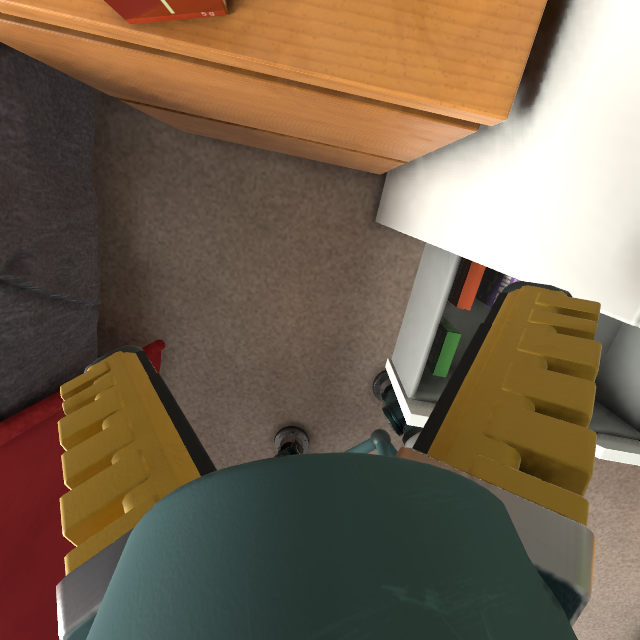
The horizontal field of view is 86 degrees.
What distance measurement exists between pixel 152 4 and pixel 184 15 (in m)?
0.019

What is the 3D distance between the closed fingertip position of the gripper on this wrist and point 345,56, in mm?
195

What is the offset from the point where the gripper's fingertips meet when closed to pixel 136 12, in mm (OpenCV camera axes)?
(-103, -183, 75)

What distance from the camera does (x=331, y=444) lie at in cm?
97.0

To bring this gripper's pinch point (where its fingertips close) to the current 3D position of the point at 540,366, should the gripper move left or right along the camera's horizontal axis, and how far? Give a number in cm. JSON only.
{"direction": "right", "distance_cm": 4.7}

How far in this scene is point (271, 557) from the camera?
35 mm

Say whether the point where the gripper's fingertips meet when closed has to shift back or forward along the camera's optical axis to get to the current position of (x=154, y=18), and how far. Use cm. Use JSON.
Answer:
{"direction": "forward", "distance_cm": 8.3}

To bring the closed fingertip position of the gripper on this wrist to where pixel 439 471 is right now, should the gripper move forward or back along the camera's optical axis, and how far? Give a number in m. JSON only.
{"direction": "back", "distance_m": 0.072}

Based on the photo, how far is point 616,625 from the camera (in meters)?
1.214

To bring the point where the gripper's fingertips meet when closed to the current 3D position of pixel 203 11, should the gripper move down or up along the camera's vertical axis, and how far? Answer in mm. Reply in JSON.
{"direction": "up", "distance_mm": 188}

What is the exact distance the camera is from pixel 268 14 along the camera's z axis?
204mm

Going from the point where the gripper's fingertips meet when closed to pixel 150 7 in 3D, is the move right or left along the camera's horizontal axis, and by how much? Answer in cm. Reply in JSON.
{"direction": "left", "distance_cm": 9.4}

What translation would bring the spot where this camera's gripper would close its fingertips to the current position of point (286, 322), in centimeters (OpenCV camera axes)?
(-8.3, -0.5, 73.3)

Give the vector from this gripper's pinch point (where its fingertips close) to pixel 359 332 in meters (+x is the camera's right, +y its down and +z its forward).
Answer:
(0.098, 0.020, 0.740)

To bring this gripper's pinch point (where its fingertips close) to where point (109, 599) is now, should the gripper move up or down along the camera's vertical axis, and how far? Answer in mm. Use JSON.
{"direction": "down", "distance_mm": 23}

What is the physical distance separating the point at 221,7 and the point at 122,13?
0.181 ft

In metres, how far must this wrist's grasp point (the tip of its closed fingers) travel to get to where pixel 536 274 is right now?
0.145

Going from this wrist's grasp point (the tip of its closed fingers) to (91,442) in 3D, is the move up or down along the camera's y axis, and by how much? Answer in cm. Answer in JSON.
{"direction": "down", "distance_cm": 1.7}

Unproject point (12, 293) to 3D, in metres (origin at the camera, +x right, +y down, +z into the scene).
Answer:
(-0.390, -0.034, 0.437)
